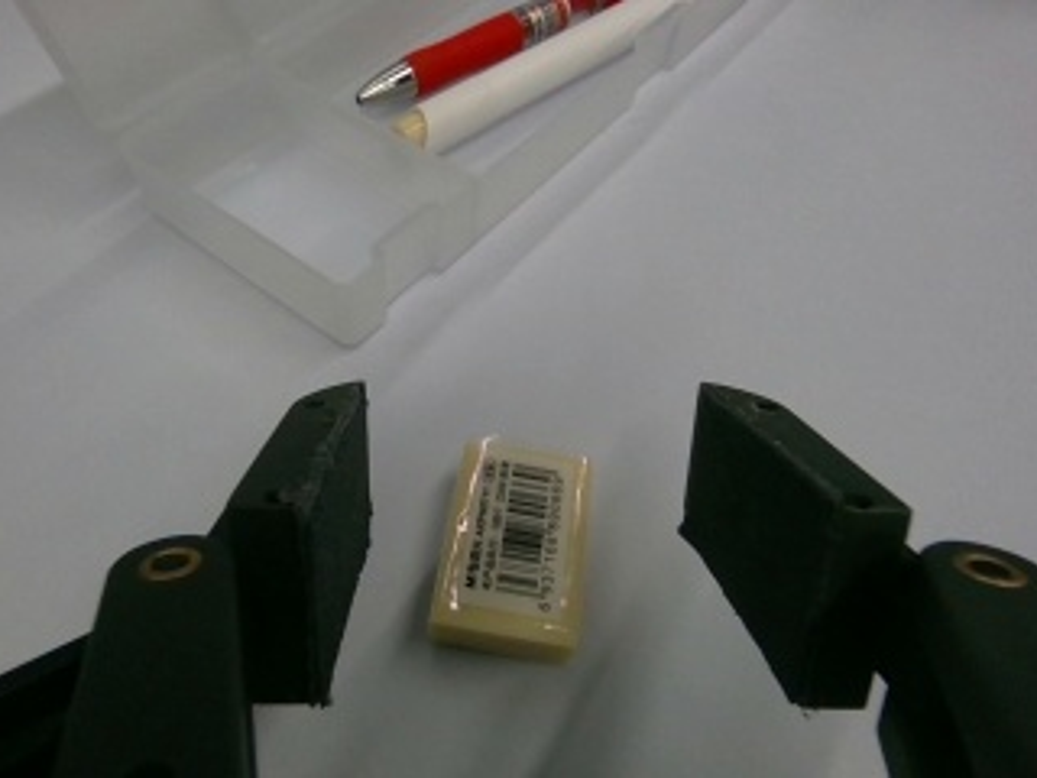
Would you mind estimating how wide the small eraser is?
About 2.2cm

Actual length of the small eraser, please.
About 3.4cm

how far apart the small eraser at (510, 572) and the red pen at (461, 59)
About 14.6cm

How far does the small eraser lie from the point of view of this shot?
About 10.9cm

